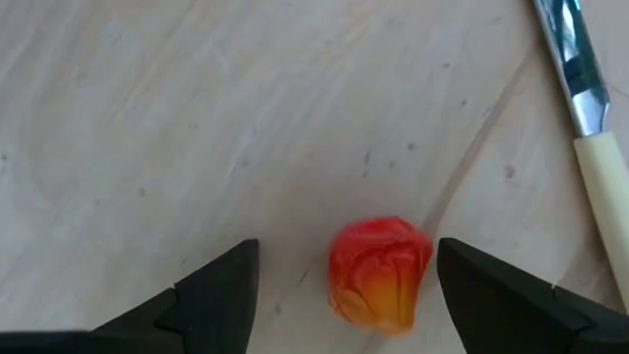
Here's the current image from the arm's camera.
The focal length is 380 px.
> What's the camera depth reading for the tiny orange-red fruit seen at [380, 272]?
89 mm
> What's the camera depth reading for the point at [276, 173]?
111 mm
> What's the camera depth reading for the point at [486, 134]?
116 mm
> What's the camera depth reading for the point at [352, 252]?
92 mm
> What's the camera depth reading for the pale-handled knife seen at [605, 194]?
112 mm
> What's the camera depth reading for the point at [477, 193]?
116 mm
